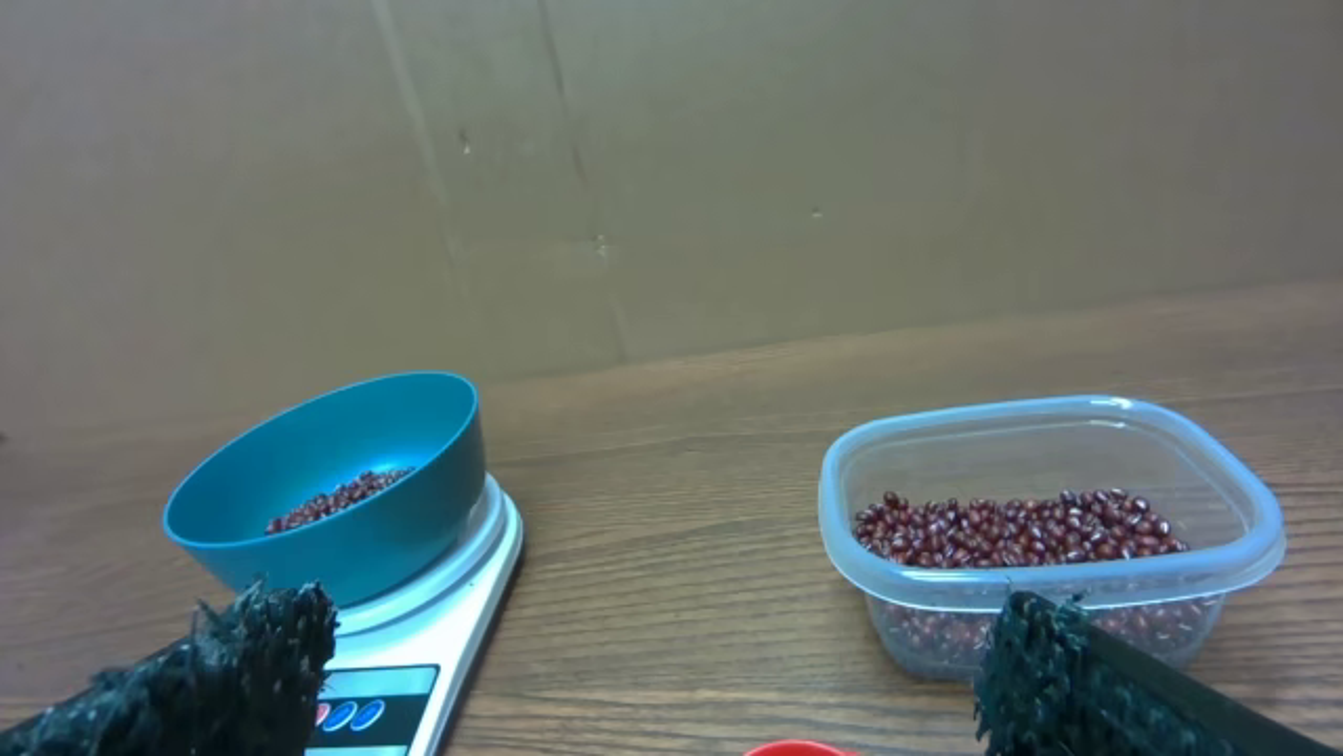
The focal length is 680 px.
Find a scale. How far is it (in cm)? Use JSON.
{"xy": [412, 633], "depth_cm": 34.4}
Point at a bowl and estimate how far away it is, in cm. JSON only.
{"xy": [399, 421], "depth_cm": 44.9}
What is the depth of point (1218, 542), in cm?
26.0
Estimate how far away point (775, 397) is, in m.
0.535
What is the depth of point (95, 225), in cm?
67.9
